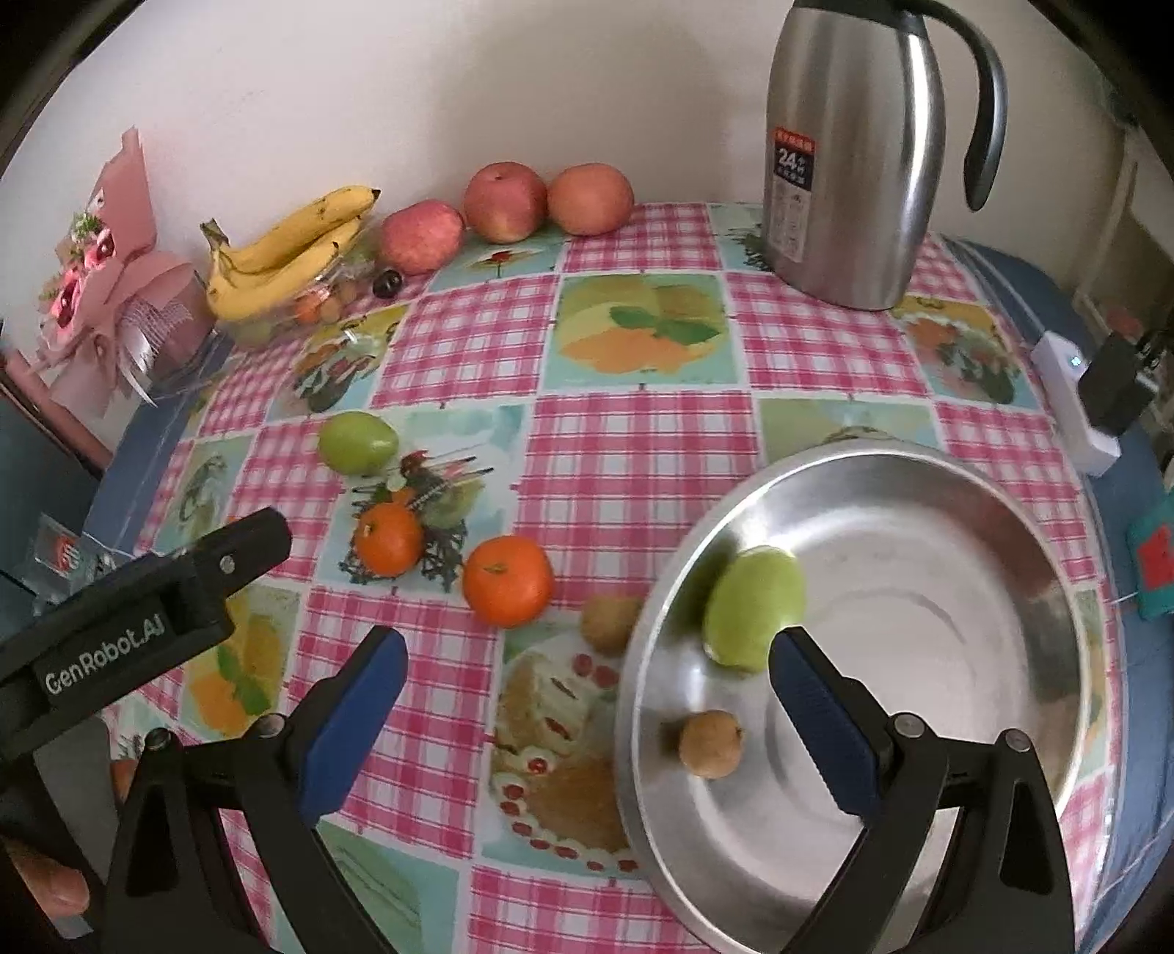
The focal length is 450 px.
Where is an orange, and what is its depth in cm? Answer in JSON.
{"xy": [507, 584], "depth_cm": 17.3}
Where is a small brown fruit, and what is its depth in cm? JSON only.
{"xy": [711, 737], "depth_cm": 14.3}
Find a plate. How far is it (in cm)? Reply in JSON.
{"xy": [939, 597], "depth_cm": 16.3}
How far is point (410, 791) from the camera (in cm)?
16.4
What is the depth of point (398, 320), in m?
0.32
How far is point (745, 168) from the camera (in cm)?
31.1
